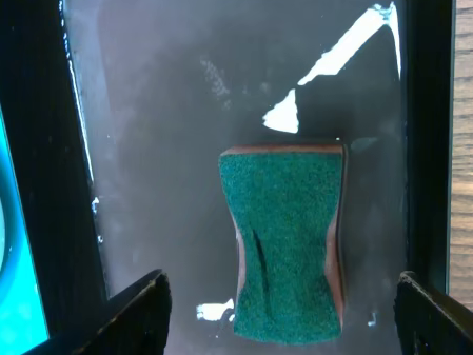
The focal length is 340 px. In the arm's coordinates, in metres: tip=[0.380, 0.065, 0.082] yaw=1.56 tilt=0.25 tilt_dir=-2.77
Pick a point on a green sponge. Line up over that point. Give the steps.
Green sponge: pixel (280, 180)
Where the gripper would land: (294, 218)
Error right in the picture ≈ -0.005 m
Error up in the picture ≈ 0.017 m
Picture right, in the arm's axes = (cos(yaw), sin(yaw)) = (cos(1.56), sin(1.56)) = (0.011, 1.000)
Picture up, in the arm's axes = (-sin(yaw), cos(yaw)) = (-1.000, 0.011)
Move = error right × picture right + error up × picture up = -0.005 × (0.011, 1.000) + 0.017 × (-1.000, 0.011) = (-0.017, -0.005) m
Goal = tip + move = (0.380, 0.065) + (-0.017, -0.005) = (0.363, 0.060) m
Distance to move = √((-0.017)² + (-0.005)²) = 0.018 m
Lined up already (within 0.02 m)? 0.018 < 0.02, so yes
